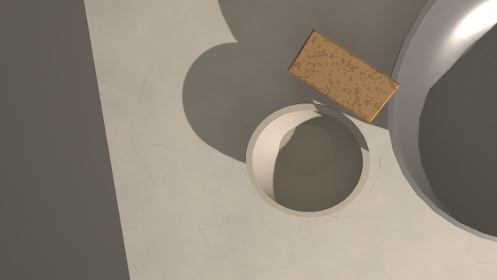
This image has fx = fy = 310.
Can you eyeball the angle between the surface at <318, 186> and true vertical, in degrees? 44
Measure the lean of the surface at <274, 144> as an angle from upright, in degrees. 49
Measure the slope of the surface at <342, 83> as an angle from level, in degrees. 0
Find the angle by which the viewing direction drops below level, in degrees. 69
